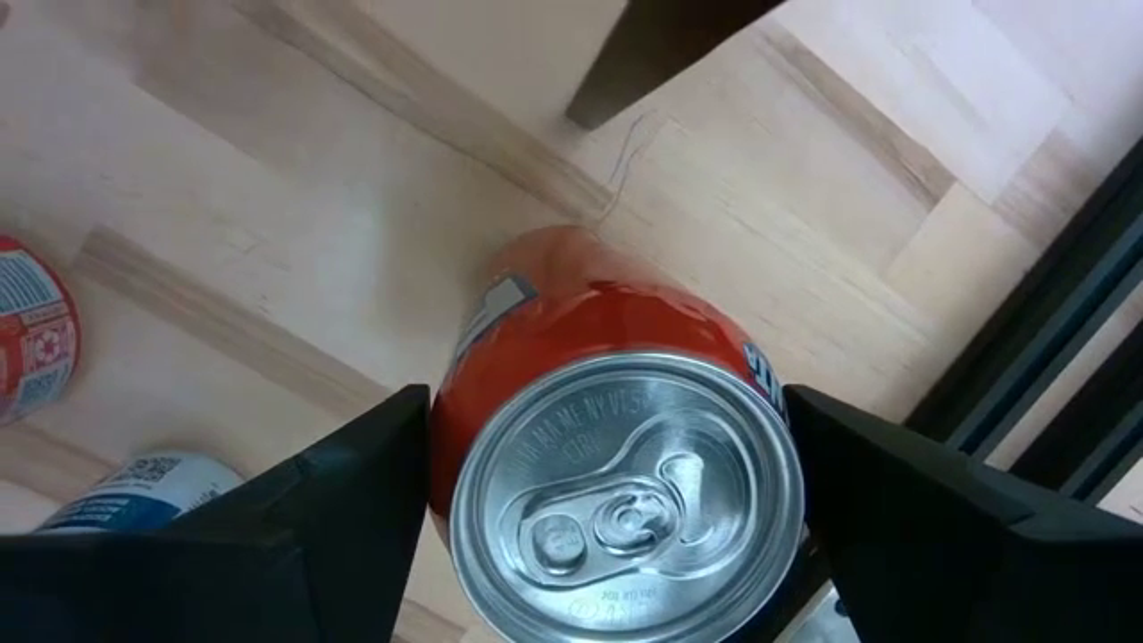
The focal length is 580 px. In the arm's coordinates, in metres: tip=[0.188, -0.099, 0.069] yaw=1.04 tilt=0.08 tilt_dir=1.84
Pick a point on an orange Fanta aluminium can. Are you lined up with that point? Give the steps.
Orange Fanta aluminium can: pixel (615, 474)
Going straight down, the gripper lands at: (627, 418)
Offset right in the picture ≈ -0.005 m
Offset up in the picture ≈ 0.003 m
Picture right, in the arm's axes = (cos(yaw), sin(yaw)) = (cos(1.04), sin(1.04)) = (0.506, 0.862)
Picture up, in the arm's axes = (-sin(yaw), cos(yaw)) = (-0.862, 0.506)
Move = offset right × picture right + offset up × picture up = -0.005 × (0.506, 0.862) + 0.003 × (-0.862, 0.506) = (-0.005, -0.003) m
Target = tip + move = (0.188, -0.099) + (-0.005, -0.003) = (0.183, -0.102) m
Distance to move = √((-0.005)² + (-0.003)²) = 0.006 m
Lined up (within 0.02 m)? 0.006 < 0.02, so yes
